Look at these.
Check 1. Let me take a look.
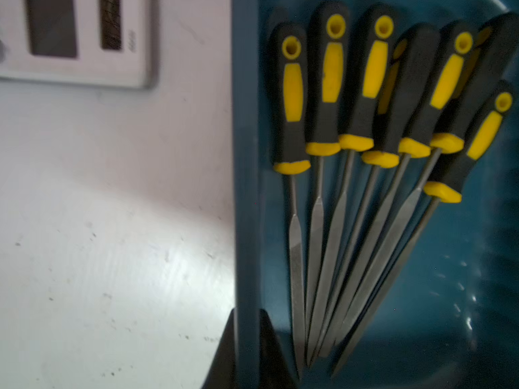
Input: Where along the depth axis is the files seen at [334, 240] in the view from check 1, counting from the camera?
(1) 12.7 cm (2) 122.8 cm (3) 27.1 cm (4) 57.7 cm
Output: 1
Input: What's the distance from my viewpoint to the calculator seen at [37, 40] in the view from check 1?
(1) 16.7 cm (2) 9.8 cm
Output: 2
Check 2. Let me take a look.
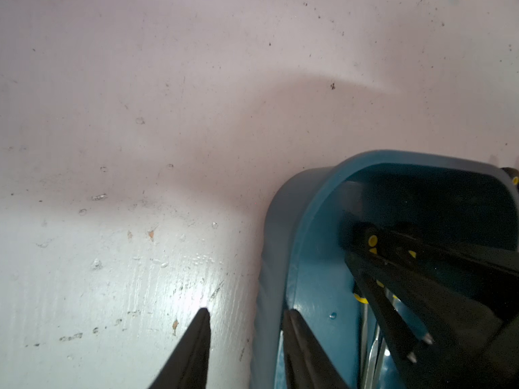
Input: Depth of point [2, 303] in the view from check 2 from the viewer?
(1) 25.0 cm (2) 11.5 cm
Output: 2
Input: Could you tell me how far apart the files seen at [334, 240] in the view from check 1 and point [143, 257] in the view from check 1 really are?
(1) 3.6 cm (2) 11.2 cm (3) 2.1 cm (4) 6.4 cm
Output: 2
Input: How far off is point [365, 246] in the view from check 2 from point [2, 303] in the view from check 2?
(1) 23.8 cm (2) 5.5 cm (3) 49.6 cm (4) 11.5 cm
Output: 1
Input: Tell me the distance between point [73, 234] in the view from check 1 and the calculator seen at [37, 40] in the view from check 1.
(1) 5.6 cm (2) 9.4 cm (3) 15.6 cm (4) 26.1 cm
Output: 2
